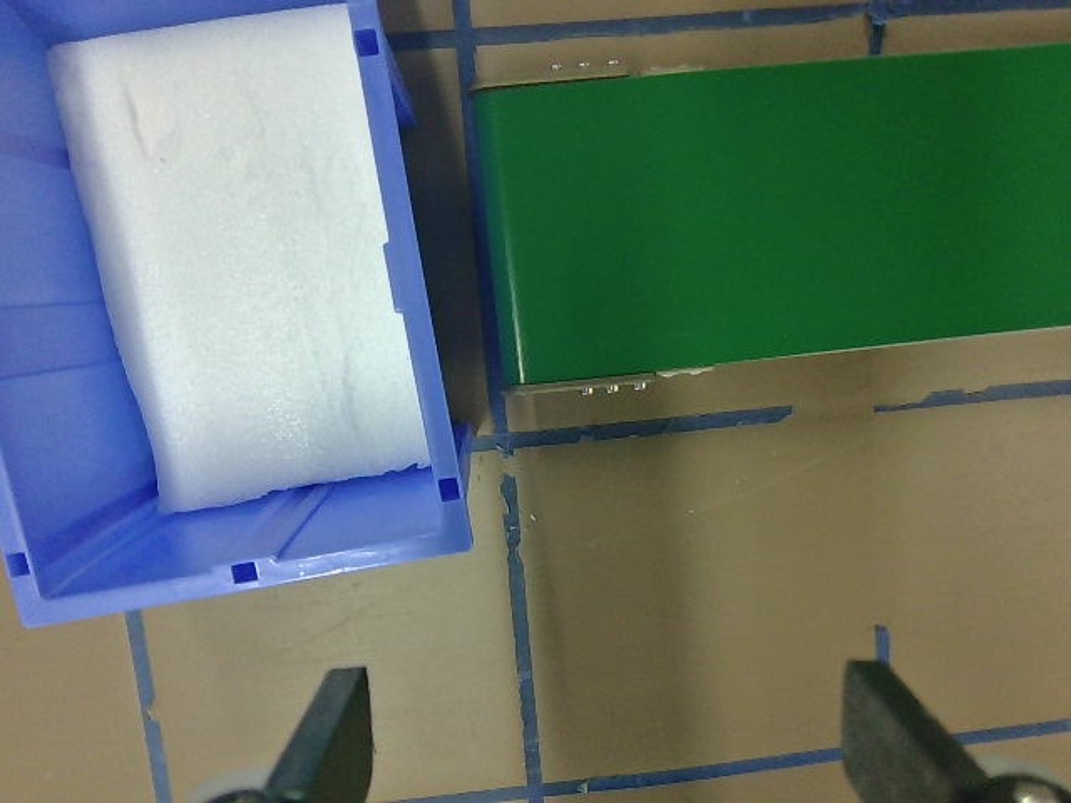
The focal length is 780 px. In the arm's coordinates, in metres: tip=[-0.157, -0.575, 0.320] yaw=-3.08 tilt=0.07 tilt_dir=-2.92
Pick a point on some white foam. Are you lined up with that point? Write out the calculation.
White foam: pixel (221, 141)
Spot straight below the gripper: (527, 444)
Error right in the image ≈ -0.162 m
Error up in the image ≈ 0.176 m
Image right, in the arm's axes = (cos(yaw), sin(yaw)) = (cos(-3.08), sin(-3.08)) = (-0.998, -0.062)
Image up, in the arm's axes = (-sin(yaw), cos(yaw)) = (0.062, -0.998)
Move = error right · image right + error up · image up = -0.162 · (-0.998, -0.062) + 0.176 · (0.062, -0.998) = (0.173, -0.166) m
Target = tip + move = (-0.157, -0.575) + (0.173, -0.166) = (0.016, -0.741) m
Length of the move = √(0.173² + (-0.166)²) = 0.240 m
Lined up (within 0.02 m)? 0.240 ≥ 0.02, so no
